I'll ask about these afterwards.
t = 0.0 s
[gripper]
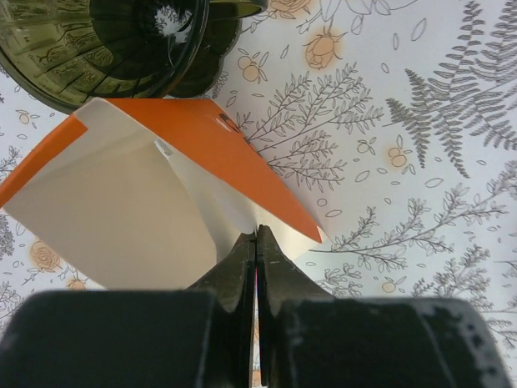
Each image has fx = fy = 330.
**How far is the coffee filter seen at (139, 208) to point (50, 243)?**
40 mm

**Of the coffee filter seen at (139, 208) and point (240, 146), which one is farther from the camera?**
Point (240, 146)

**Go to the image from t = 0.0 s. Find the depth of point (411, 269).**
229 mm

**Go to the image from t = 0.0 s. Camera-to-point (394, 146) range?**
206 mm

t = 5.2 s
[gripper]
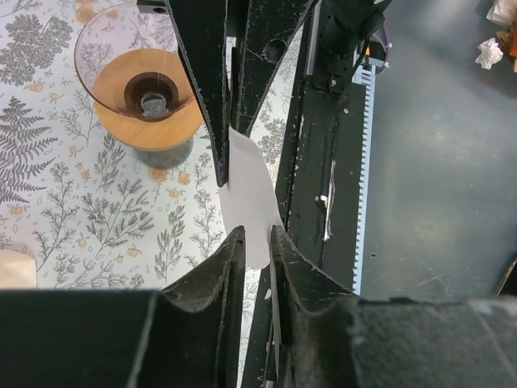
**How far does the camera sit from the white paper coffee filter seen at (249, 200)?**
165 mm

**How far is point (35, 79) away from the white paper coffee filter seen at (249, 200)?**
482 mm

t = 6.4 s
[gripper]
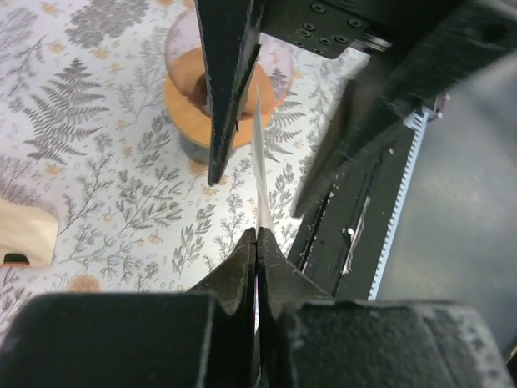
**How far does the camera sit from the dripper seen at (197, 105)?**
348 mm

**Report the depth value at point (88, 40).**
475 mm

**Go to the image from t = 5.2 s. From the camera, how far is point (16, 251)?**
427 mm

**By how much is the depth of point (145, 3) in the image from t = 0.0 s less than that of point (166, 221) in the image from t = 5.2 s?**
274 mm

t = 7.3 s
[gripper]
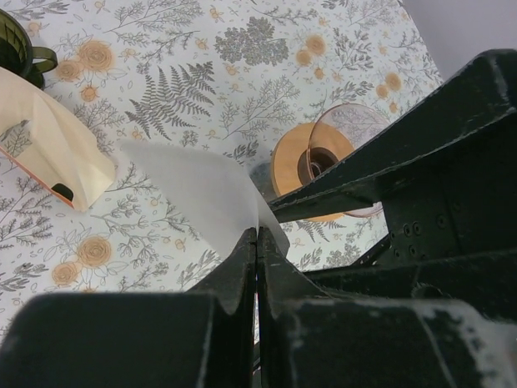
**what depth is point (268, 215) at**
144 mm

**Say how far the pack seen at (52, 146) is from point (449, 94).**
400 mm

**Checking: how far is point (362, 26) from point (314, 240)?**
435 mm

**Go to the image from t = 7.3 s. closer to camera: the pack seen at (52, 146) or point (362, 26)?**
The pack seen at (52, 146)

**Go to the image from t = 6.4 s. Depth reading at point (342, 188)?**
527 mm

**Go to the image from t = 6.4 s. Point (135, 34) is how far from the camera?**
494 mm

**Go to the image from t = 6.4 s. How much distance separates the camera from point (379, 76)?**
112 mm

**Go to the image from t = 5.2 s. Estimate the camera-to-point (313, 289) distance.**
79 mm

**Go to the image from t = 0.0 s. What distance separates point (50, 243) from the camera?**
113 mm

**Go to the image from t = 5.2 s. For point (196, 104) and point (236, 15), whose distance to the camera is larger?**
Point (196, 104)

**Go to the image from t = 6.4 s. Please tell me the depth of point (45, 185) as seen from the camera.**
428 mm

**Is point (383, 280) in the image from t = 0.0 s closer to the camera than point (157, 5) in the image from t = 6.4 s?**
Yes

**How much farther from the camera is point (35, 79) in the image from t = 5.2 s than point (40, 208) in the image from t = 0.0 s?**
368 mm

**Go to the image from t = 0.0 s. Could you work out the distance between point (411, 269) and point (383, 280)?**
21 mm

